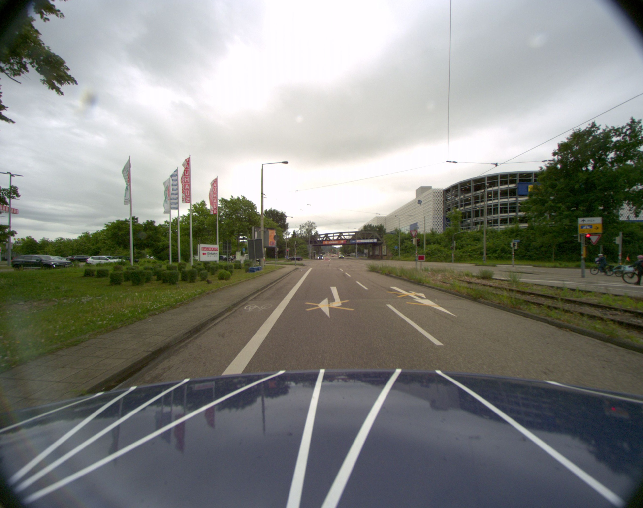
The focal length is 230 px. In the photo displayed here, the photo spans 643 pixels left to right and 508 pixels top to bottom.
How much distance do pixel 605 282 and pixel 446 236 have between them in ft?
135

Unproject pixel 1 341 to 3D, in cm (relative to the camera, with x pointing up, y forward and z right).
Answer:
(-151, 402, -572)

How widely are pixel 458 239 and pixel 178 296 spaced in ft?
184

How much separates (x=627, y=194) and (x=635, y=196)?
1.35 meters

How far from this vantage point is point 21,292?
8860 mm

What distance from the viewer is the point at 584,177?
32876 mm

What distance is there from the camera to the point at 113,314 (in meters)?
5.36

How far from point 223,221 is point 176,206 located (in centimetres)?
1757

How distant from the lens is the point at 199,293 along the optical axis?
27.2 ft

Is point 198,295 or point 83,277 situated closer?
point 198,295

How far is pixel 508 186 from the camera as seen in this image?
7510cm

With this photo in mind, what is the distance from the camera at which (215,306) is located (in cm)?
697

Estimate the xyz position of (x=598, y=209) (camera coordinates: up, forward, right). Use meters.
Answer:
(6.65, 31.91, 38.98)

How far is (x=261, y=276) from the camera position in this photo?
14.8 meters

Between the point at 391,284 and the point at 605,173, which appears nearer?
the point at 391,284

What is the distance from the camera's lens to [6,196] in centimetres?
1551

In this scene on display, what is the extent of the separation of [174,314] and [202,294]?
2.20 meters

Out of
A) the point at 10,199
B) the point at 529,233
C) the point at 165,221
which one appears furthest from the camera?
the point at 165,221

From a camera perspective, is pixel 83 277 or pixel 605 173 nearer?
pixel 83 277

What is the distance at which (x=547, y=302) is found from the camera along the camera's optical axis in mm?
8086

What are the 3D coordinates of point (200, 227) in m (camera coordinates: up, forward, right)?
(6.52, 51.56, -27.93)

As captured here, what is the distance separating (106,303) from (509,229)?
203ft

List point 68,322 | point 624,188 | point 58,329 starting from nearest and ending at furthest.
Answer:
point 58,329 → point 68,322 → point 624,188
